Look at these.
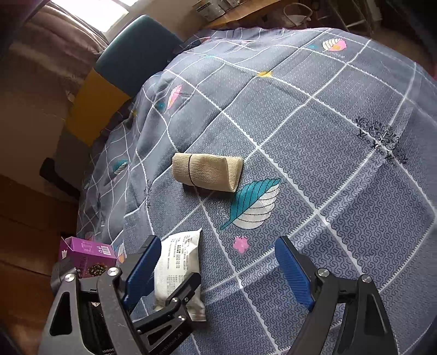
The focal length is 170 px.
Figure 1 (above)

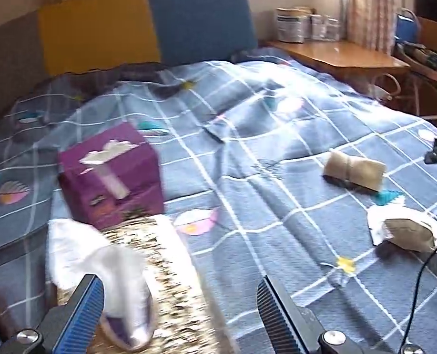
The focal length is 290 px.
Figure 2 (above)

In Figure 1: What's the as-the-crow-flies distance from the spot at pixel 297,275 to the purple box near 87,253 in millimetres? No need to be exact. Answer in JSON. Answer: {"result_mm": 404}
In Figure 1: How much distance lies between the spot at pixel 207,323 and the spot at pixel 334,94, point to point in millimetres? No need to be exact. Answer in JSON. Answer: {"result_mm": 332}
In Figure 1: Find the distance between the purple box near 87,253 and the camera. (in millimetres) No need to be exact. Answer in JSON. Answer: {"result_mm": 276}
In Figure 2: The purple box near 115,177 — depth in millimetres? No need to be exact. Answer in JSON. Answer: {"result_mm": 277}
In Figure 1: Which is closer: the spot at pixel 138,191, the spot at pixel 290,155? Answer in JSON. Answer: {"result": "spot at pixel 290,155"}
